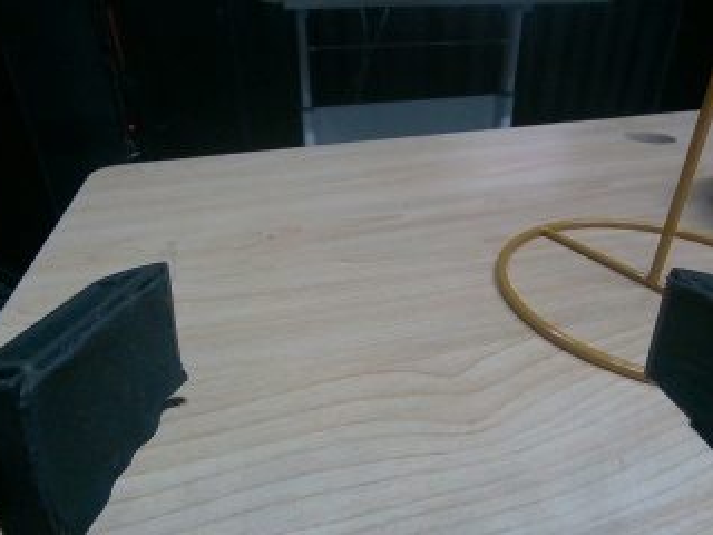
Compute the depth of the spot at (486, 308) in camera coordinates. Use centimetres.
24 cm
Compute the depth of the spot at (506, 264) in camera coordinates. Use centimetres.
27 cm
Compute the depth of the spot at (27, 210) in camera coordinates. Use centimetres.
116 cm
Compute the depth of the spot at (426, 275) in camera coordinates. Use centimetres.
27 cm
